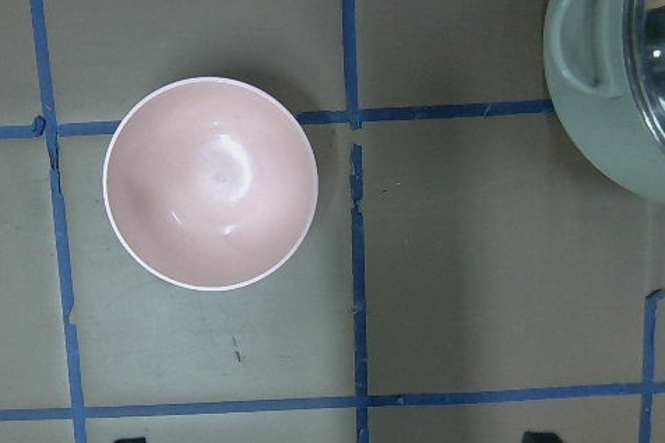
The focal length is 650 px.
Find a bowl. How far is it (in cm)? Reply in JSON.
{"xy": [210, 169], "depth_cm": 50.7}
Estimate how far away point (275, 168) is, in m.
0.495
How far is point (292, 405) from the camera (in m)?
0.547
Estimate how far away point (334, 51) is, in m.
0.499
